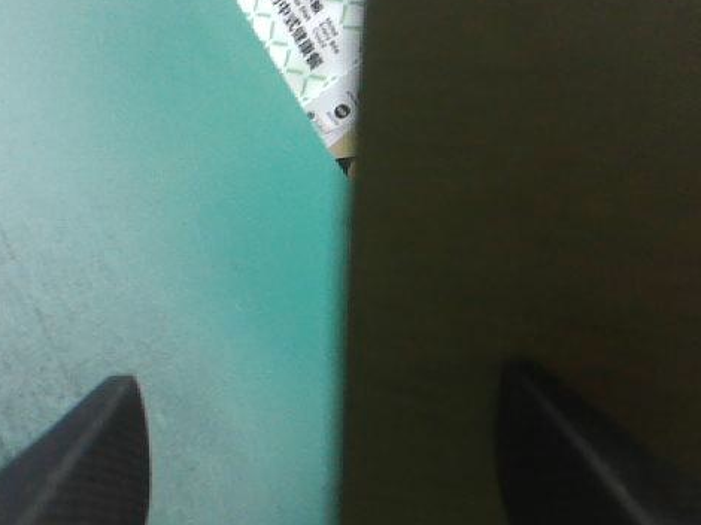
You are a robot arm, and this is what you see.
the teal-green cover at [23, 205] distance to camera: 422 mm
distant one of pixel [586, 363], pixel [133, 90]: pixel [133, 90]
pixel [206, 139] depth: 642 mm
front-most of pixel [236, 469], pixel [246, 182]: pixel [236, 469]
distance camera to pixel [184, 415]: 438 mm
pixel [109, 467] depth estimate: 100 mm
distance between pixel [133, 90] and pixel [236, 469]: 317 mm
